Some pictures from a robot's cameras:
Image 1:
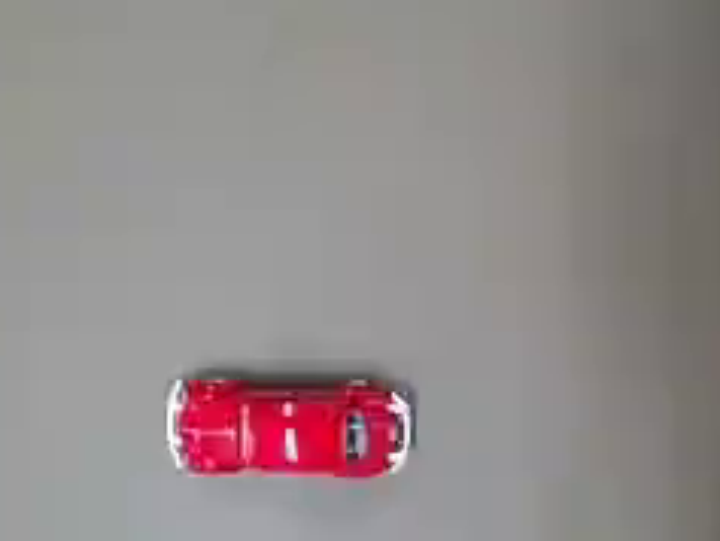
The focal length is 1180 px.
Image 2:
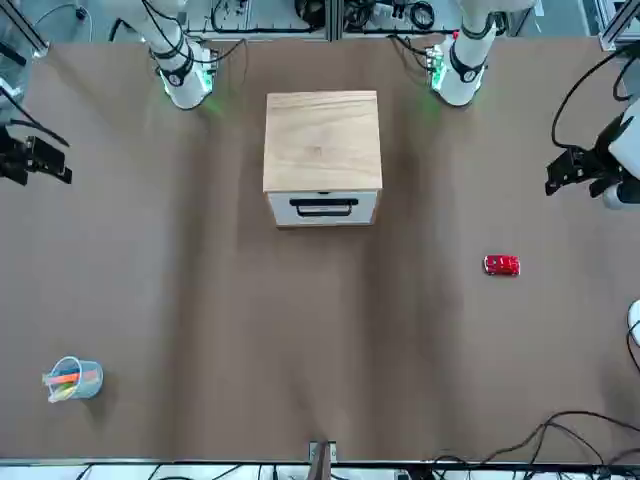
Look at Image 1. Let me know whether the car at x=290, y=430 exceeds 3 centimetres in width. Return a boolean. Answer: True
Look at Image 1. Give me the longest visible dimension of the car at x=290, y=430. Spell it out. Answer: Twelve centimetres.
